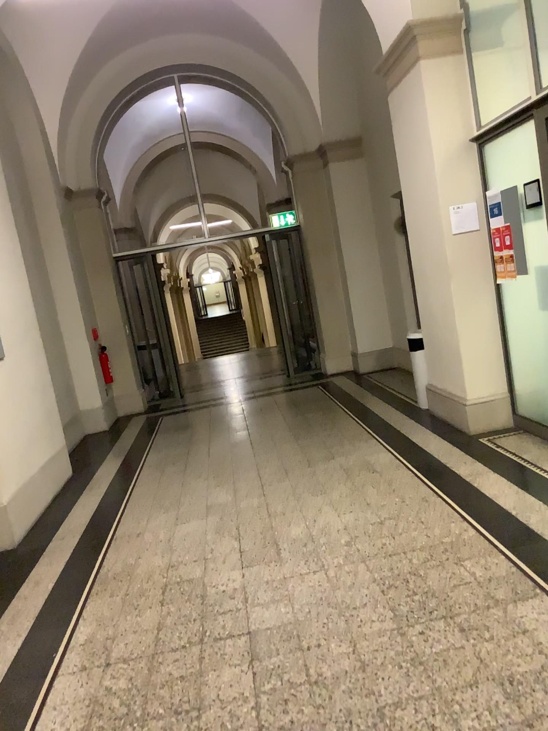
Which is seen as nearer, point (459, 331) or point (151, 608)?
point (151, 608)

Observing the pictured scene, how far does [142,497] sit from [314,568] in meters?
1.92

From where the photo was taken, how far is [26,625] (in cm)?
292

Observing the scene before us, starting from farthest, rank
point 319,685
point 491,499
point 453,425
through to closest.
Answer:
point 453,425, point 491,499, point 319,685

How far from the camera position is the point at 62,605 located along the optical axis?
10.1 ft

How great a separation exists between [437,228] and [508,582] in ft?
9.25

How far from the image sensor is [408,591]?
2.63 meters

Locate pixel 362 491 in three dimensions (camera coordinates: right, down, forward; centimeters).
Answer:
(58, 86, 390)

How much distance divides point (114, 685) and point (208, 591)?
0.69 metres

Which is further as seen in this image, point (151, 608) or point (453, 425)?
point (453, 425)

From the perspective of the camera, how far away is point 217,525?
3.75 meters

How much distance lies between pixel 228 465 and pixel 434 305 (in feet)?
6.91

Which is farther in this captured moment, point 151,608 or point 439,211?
point 439,211

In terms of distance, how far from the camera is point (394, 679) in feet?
6.88

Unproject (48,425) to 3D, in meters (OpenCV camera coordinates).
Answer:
(-1.84, 0.56, 4.98)

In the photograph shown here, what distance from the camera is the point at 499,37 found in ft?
14.1

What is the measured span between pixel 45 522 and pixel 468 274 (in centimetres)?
357

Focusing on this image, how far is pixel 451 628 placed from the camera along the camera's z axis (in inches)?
91.3

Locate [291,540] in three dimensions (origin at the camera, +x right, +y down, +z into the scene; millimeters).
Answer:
(102, 1006, 3355)

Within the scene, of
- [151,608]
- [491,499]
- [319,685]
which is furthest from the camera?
[491,499]

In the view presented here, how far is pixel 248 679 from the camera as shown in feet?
7.32

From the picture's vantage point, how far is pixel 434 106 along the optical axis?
14.6 feet

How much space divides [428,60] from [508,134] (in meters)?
0.92
